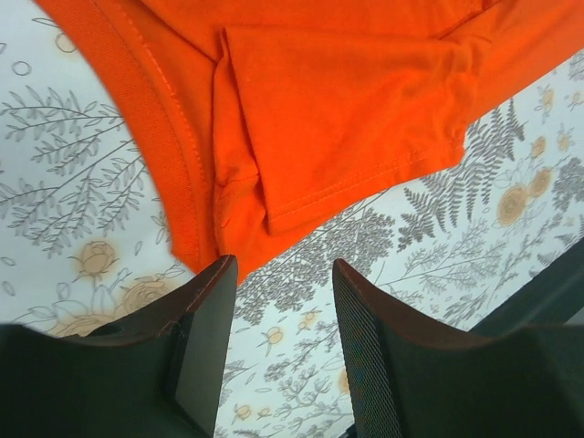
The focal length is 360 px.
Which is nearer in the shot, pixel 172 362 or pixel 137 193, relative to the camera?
pixel 172 362

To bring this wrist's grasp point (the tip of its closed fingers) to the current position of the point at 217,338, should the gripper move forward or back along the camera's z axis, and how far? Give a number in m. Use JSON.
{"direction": "back", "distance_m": 0.038}

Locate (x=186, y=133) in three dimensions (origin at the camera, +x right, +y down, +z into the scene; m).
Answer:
(-0.052, -0.047, 0.189)

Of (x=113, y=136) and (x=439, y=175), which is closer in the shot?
(x=113, y=136)

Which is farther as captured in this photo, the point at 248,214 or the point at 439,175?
the point at 439,175

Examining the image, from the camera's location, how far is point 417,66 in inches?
8.53

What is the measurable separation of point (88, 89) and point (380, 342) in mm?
172

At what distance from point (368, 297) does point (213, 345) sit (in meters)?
0.05

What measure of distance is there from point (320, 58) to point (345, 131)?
44mm

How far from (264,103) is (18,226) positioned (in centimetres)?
13.8

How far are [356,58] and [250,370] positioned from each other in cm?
22.3

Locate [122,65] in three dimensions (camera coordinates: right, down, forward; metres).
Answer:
(-0.077, -0.074, 0.168)

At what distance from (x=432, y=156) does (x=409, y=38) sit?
7.7 centimetres

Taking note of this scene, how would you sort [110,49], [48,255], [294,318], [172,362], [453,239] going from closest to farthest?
1. [172,362]
2. [110,49]
3. [48,255]
4. [294,318]
5. [453,239]

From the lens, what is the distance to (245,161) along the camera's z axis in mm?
197

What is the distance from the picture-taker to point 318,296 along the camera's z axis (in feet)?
0.89

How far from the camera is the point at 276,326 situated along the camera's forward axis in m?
0.26

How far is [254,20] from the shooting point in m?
0.18

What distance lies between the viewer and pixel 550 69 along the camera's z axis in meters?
0.28

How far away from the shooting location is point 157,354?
0.201 feet

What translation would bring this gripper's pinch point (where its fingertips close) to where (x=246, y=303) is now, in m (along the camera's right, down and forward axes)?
(-0.025, 0.038, 0.096)

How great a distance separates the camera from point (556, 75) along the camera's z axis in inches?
12.02

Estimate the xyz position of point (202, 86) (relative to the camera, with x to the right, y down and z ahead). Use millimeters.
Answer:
(-42, -70, 183)

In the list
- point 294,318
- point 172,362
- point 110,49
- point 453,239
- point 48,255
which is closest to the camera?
point 172,362

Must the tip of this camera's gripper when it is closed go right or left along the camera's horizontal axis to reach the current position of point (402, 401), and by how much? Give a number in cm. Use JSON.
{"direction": "right", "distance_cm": 2.1}

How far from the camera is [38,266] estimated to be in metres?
0.18

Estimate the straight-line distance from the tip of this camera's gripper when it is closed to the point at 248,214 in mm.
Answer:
67
